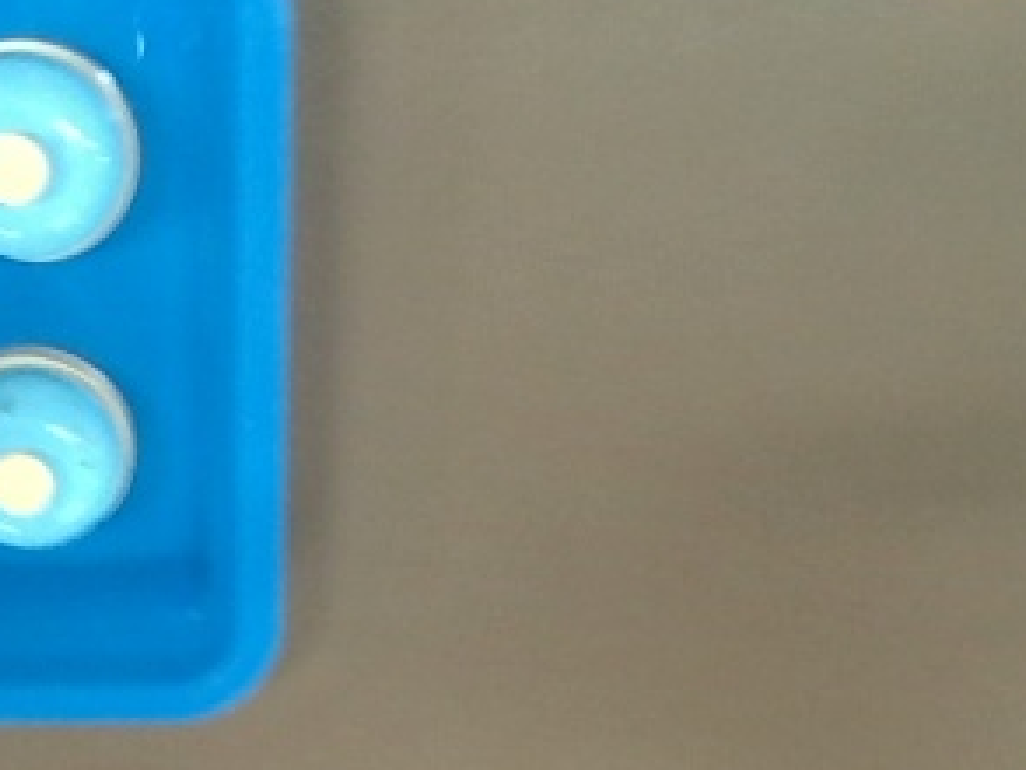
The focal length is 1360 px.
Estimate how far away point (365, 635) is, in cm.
49.2
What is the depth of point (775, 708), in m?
0.517
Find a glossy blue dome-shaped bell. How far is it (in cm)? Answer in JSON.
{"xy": [33, 159], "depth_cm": 37.3}
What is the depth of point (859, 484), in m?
0.481
